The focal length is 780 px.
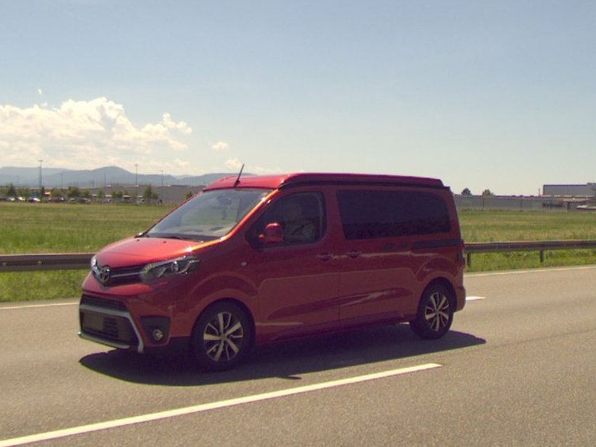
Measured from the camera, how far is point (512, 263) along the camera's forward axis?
23691mm

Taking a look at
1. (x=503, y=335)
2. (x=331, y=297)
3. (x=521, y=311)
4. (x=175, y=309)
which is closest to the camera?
(x=175, y=309)

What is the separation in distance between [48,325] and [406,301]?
4786 mm

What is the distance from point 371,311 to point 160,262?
2495 millimetres

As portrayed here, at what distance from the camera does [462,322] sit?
10.00 metres

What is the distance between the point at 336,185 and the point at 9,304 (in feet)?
22.5

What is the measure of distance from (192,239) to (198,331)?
103cm

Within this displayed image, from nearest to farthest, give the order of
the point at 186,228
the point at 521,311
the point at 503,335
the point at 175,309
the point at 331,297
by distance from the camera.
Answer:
the point at 175,309 < the point at 331,297 < the point at 186,228 < the point at 503,335 < the point at 521,311

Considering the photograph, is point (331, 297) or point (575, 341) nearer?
point (331, 297)

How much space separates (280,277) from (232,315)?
0.68m

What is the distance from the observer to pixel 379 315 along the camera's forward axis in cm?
888

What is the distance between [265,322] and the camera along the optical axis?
789 centimetres

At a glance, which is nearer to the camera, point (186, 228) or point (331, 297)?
point (331, 297)

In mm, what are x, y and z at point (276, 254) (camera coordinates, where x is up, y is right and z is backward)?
(-309, -219, -7949)

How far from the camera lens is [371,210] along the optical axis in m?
8.99

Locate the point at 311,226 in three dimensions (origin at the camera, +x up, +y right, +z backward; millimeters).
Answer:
(-30, 144, -8141)

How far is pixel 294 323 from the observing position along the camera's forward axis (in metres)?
8.12

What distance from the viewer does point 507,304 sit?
13.1 meters

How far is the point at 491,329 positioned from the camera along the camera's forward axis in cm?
1024

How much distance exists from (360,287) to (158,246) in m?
2.29

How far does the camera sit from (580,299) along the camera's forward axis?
13.9 m

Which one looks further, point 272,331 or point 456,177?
point 456,177

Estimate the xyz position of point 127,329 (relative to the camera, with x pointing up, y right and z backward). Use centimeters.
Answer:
(-107, -180, -818)
